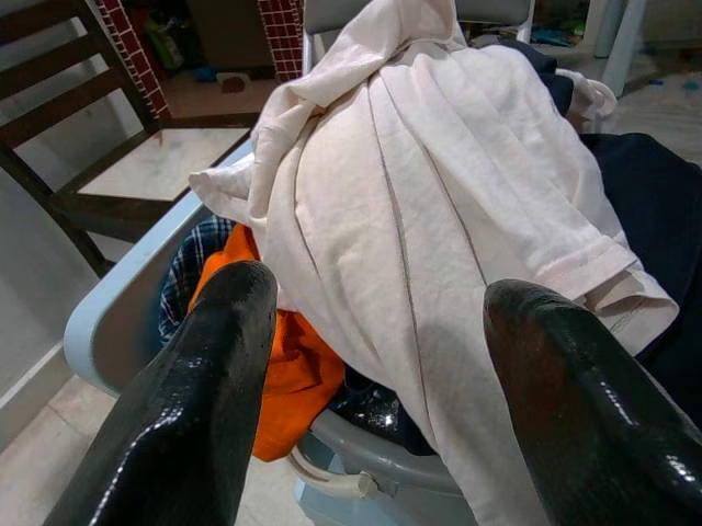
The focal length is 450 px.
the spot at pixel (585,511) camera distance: 6 cm
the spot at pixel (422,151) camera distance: 21 cm
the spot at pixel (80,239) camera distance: 99 cm
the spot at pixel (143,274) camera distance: 31 cm
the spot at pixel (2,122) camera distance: 90 cm
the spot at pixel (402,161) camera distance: 21 cm
